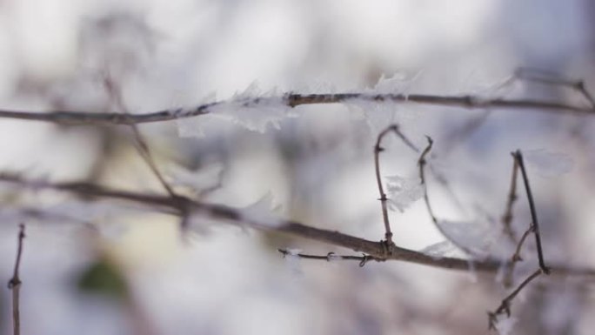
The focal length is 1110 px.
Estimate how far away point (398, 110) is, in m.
0.24
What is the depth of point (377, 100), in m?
0.24
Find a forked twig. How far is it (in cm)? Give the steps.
Location: (379, 179)
Edge pixels: (387, 251), (391, 124)
Size in the image = sqrt((391 - 387)**2 + (251 - 124)**2) = 127 px
True size ~ 2.8 cm
Depth = focal length * true size / size in the image = 1110 * 2.8 / 127 = 24.5 cm
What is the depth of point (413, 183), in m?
0.25
